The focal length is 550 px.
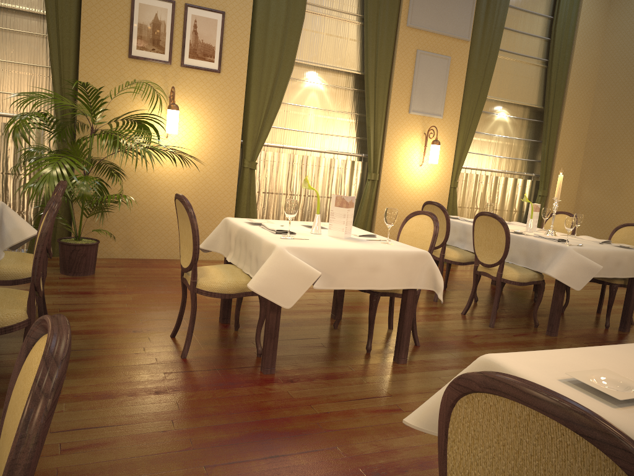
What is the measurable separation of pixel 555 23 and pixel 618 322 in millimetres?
4502

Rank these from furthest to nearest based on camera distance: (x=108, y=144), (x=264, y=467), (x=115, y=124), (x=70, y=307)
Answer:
1. (x=115, y=124)
2. (x=108, y=144)
3. (x=70, y=307)
4. (x=264, y=467)

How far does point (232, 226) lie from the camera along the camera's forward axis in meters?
3.74

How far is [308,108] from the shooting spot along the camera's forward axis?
6.52m

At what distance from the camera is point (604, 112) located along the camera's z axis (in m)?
7.96

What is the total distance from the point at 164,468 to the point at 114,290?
2621mm

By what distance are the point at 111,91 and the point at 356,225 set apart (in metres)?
3.19

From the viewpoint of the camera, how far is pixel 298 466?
2253 millimetres

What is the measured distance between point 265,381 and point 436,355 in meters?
1.33

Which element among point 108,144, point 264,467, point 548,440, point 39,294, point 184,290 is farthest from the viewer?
point 108,144

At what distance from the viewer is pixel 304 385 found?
3045 mm

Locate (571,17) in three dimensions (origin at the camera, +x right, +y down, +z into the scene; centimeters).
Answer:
(359, -311, 773)

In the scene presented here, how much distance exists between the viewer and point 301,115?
6.50m

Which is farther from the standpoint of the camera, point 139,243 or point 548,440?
point 139,243

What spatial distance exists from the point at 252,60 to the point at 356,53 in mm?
1336

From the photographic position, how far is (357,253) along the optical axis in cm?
320

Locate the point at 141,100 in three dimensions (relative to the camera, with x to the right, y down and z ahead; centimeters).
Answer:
(-176, -138, 551)

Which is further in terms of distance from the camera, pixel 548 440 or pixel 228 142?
pixel 228 142

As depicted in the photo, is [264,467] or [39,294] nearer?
[264,467]

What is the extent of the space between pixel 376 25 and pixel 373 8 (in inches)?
7.2

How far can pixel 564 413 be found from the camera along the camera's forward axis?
0.78 m

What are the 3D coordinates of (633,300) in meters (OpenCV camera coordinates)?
(2.83, 0.56, 4.91)

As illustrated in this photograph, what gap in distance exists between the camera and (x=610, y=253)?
182 inches
